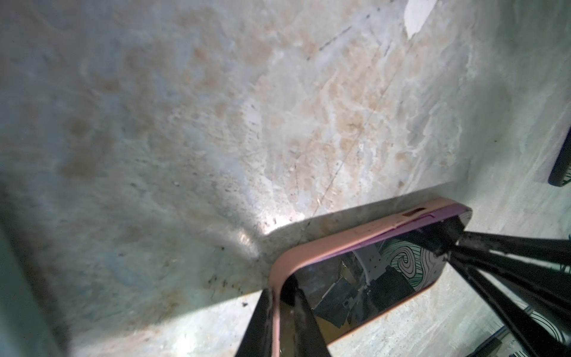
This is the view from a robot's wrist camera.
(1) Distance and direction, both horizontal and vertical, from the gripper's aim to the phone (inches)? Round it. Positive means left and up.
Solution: -2, +0
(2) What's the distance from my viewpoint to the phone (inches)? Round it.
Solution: 4
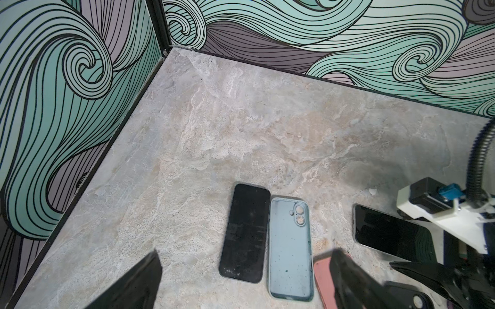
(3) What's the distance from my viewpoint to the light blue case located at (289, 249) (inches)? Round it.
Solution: 12
